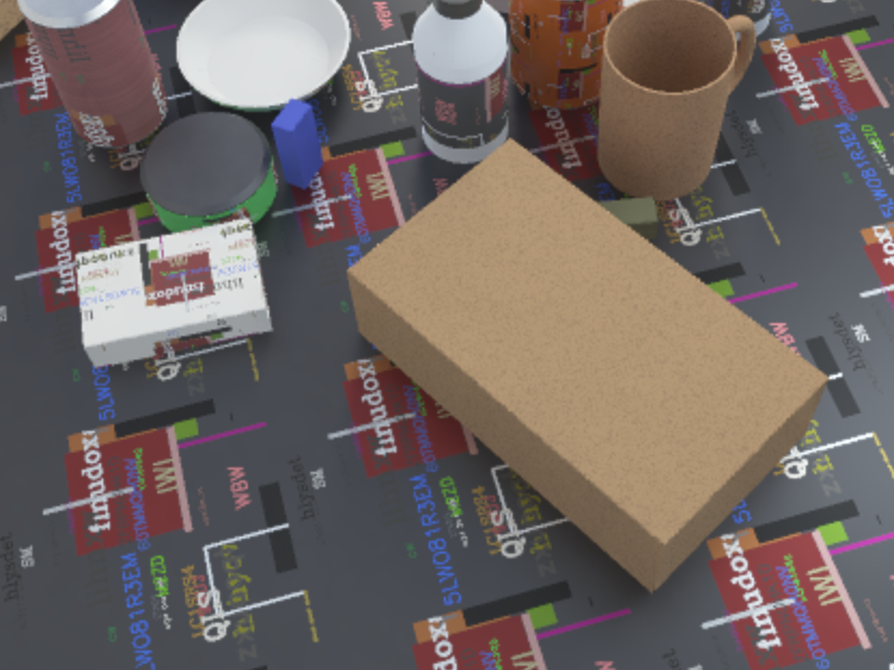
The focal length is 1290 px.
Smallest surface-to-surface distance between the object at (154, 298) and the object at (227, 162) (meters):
0.005 meters
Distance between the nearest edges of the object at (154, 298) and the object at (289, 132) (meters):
0.050 meters
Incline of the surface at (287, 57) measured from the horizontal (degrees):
0°
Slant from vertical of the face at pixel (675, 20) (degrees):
0°
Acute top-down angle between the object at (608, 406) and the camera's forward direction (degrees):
39°
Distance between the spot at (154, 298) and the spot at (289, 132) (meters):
0.133 meters
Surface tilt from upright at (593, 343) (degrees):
90°
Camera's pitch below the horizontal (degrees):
59°
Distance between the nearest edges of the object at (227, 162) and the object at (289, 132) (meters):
0.005 meters
